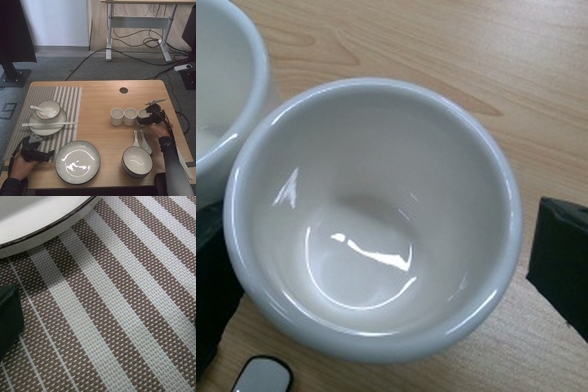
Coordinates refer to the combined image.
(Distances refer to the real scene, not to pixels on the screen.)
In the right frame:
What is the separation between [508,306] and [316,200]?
3.45 inches

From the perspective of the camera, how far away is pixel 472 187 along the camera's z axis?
8.9 cm

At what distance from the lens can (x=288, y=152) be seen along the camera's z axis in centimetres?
8.4

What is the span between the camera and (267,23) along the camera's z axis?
0.173 metres

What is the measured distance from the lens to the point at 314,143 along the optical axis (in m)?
0.089

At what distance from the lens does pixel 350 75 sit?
6.63 inches

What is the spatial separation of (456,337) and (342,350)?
2.2 centimetres

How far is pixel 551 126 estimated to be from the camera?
0.172 m

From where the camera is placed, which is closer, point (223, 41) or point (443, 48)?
point (223, 41)

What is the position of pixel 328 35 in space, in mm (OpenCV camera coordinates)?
(-32, -81, 176)

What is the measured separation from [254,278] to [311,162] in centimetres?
3.6

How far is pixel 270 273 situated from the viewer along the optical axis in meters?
0.073

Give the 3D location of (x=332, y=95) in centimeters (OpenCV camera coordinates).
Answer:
(-1.4, -2.4, 8.3)

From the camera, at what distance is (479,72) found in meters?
0.179

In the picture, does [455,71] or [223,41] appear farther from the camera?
[455,71]

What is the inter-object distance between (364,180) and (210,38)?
2.36 inches

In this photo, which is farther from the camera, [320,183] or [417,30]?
[417,30]
